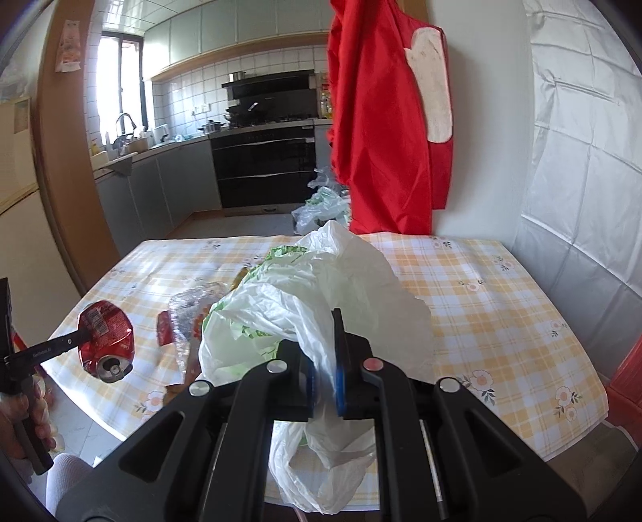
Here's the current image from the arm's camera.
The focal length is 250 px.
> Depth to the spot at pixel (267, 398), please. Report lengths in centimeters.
6.3cm
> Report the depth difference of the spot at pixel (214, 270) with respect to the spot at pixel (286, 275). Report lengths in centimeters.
41.4cm
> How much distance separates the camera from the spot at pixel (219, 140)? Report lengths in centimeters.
176.9cm
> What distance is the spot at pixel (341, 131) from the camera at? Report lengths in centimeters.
51.4cm
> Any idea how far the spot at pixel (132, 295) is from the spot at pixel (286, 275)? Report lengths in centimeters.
55.5cm
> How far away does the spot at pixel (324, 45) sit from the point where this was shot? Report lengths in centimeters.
172.6cm
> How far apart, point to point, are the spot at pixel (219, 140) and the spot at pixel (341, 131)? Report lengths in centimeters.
168.4cm
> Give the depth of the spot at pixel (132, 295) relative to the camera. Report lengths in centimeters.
46.2cm
